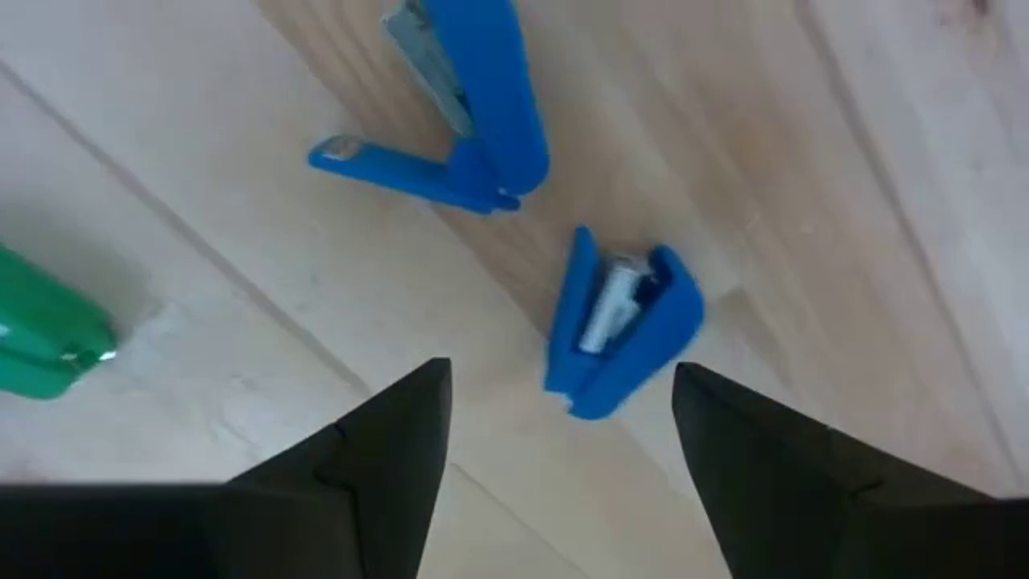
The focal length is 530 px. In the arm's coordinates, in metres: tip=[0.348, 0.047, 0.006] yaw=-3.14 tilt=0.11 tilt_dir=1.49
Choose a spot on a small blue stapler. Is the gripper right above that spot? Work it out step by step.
Small blue stapler: at (631, 306)
Going straight down, the gripper lands at: (562, 351)
Gap right in the picture: about 0.014 m
Gap up in the picture: about 0.012 m
Picture right, in the arm's axes = (cos(yaw), sin(yaw)) = (cos(-3.14), sin(-3.14)) = (-1.000, -0.002)
Picture up, in the arm's axes = (-sin(yaw), cos(yaw)) = (0.002, -1.000)
Move = gap right * picture right + gap up * picture up = 0.014 * (-1.000, -0.002) + 0.012 * (0.002, -1.000) = (-0.014, -0.012) m
New position = tip + move = (0.348, 0.047) + (-0.014, -0.012) = (0.334, 0.035) m
Length of the move = sqrt((-0.014)^2 + (-0.012)^2) = 0.018 m
Lined up (within 0.02 m)? 0.018 < 0.02, so yes
